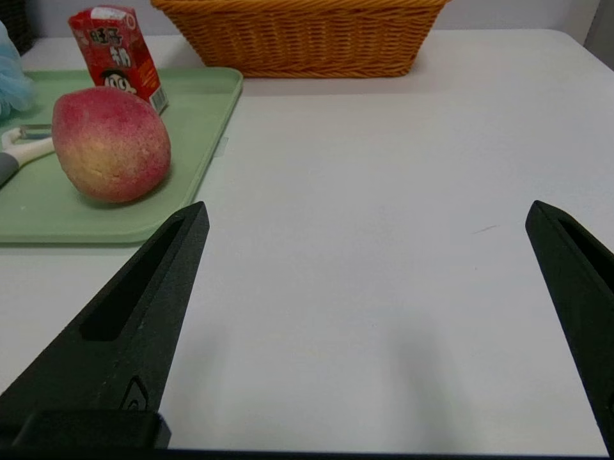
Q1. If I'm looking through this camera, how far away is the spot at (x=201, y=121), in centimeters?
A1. 38.7 centimeters

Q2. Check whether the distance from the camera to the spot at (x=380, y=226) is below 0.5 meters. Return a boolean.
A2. True

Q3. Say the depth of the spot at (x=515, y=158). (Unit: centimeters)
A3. 31.7 centimeters

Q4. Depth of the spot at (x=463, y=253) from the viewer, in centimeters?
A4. 24.5 centimeters

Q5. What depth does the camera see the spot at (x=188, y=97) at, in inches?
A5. 16.8 inches

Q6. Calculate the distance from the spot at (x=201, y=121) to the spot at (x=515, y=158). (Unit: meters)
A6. 0.273 meters

